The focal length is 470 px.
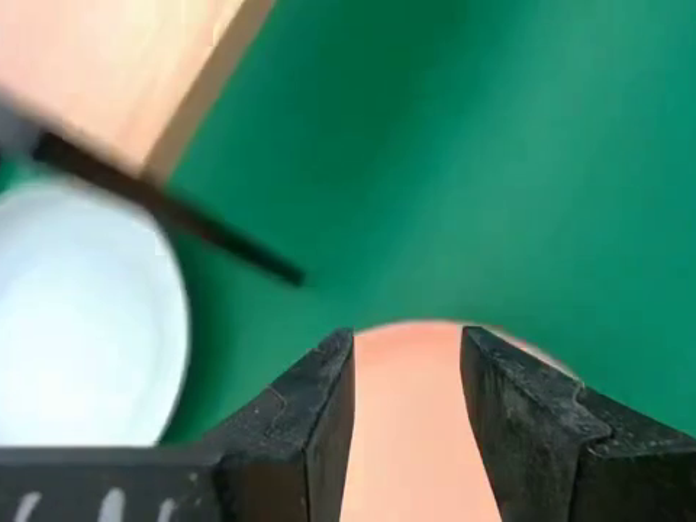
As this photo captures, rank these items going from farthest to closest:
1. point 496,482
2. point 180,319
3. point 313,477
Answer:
point 180,319
point 496,482
point 313,477

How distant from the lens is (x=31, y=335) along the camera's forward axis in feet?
1.062

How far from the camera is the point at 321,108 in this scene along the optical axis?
1.001 feet

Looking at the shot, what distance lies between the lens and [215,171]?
31.5 cm

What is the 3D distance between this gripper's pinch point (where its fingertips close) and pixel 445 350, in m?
0.155

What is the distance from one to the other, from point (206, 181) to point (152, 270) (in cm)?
6.7

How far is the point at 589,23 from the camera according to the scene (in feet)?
0.895

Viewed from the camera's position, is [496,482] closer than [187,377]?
Yes

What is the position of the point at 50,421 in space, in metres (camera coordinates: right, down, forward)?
(-0.191, 0.103, 0.306)

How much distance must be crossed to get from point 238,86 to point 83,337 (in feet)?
0.644

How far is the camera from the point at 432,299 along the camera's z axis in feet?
0.870

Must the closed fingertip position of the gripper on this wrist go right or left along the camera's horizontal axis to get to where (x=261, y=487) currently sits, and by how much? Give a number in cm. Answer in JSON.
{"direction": "left", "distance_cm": 2.3}

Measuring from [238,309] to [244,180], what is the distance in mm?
84

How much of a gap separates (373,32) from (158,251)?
0.655ft

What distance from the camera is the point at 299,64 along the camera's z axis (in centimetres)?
31.5

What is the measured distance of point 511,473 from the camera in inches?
3.03

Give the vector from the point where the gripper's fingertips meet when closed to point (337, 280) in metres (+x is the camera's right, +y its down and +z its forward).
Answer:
(-0.021, -0.008, 0.173)

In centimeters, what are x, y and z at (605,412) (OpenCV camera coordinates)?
(3.5, 2.1, 6.2)

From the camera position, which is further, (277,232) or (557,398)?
(277,232)

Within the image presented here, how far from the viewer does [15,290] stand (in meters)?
0.335

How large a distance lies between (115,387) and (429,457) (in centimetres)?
19.8

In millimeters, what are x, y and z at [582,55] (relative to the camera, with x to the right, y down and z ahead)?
(138, -121, 270)

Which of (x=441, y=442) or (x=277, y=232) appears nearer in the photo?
(x=441, y=442)

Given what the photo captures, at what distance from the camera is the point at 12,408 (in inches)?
12.39

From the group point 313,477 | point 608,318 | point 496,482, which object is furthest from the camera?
point 608,318

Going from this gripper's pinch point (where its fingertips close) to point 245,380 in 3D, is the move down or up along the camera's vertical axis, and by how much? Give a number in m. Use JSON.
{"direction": "down", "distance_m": 0.052}

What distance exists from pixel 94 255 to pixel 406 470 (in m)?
0.245
